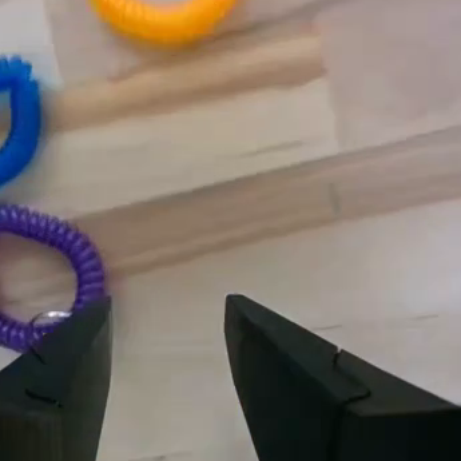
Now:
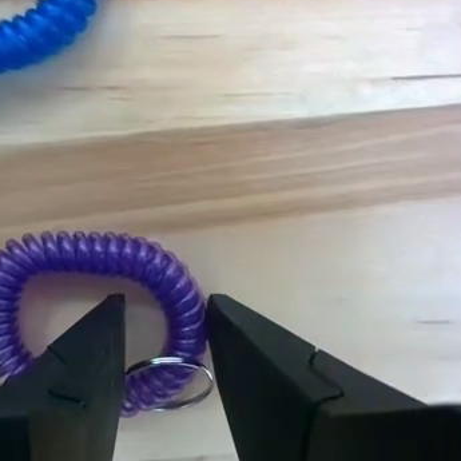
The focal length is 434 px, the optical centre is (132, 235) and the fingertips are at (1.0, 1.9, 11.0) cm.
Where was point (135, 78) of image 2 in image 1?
[71, 182]
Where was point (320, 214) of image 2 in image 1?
[212, 255]
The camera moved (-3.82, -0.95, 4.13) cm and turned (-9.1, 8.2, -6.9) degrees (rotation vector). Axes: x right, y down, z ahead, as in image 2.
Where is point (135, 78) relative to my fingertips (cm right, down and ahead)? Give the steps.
In image 1: (71, 182)
Lens distortion: small
With the camera's turn undone = (71, 182) rotated by (9.1, -8.2, 6.9) degrees = (14, 96)
Shift in x = 14 − 135 = -121 px
Pixels from centre = 14 − 132 = -118 px
Depth = (focal length × move right − pixels from centre × move ahead) ÷ shift = (434 × (-3.82) − (-118) × 4.13) ÷ (-121) = (-1657.88 − (-487.34)) ÷ (-121) = -1170.54 ÷ (-121) = 9.7 cm
Right of the camera = (x − centre x) × depth ÷ focal length = (135 − 132) × 9.7 ÷ 434 = 0.1 cm
Down from the camera = (y − centre y) × depth ÷ focal length = (78 − 235) × 9.7 ÷ 434 = -3.5 cm
From the fingertips = (right, down, depth) − fingertips = (0.1, -3.5, 9.7) − (1.0, 1.9, 11.0) = (-0.9, -5.4, -1.3) cm
Between the fingers? no
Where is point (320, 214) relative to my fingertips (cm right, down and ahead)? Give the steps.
In image 1: (212, 255)
Lens distortion: small
With the camera's turn undone = (212, 255) rotated by (9.1, -8.2, 6.9) degrees = (150, 192)
Shift in x = 150 − 320 = -170 px
Pixels from centre = 150 − 132 = 18 px
Depth = (focal length × move right − pixels from centre × move ahead) ÷ shift = (434 × (-3.82) − 18 × 4.13) ÷ (-170) = (-1657.88 − 74.34) ÷ (-170) = -1732.22 ÷ (-170) = 10.2 cm
Right of the camera = (x − centre x) × depth ÷ focal length = (320 − 132) × 10.2 ÷ 434 = 4.4 cm
Down from the camera = (y − centre y) × depth ÷ focal length = (214 − 235) × 10.2 ÷ 434 = -0.5 cm
From the fingertips = (right, down, depth) − fingertips = (4.4, -0.5, 10.2) − (1.0, 1.9, 11.0) = (3.4, -2.4, -0.8) cm
Between the fingers? no
